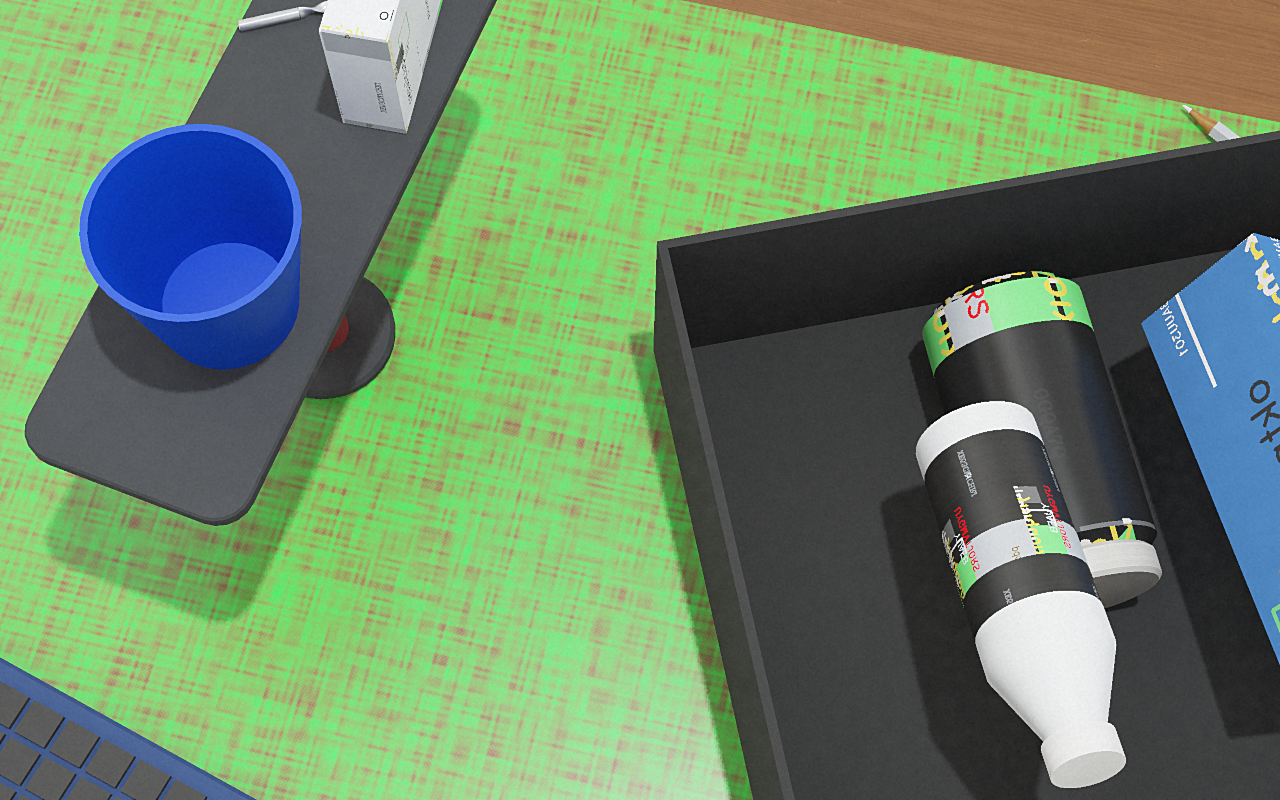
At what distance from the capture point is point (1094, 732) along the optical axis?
2.468 ft

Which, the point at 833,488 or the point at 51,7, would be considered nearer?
the point at 833,488

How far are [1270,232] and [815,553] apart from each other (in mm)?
284

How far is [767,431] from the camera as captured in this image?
3.118 ft

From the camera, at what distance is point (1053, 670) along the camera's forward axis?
763 millimetres

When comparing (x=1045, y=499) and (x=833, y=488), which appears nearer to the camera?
(x=1045, y=499)

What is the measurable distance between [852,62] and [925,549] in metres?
0.270

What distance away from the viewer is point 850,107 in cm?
102.1

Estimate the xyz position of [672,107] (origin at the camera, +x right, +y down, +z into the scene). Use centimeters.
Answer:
(1.7, -15.3, 102.1)

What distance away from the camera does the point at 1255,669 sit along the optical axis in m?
0.908

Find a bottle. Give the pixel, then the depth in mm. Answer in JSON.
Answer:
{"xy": [1025, 584], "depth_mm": 780}

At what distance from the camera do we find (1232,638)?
2.996 feet

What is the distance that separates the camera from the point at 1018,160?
1010mm

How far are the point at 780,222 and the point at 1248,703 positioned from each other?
1.022ft

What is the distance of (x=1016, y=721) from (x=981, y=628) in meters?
0.127

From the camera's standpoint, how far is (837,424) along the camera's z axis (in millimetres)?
952

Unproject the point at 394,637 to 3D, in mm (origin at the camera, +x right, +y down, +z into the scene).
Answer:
(-115, 111, 914)

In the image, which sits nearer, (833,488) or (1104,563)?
(1104,563)
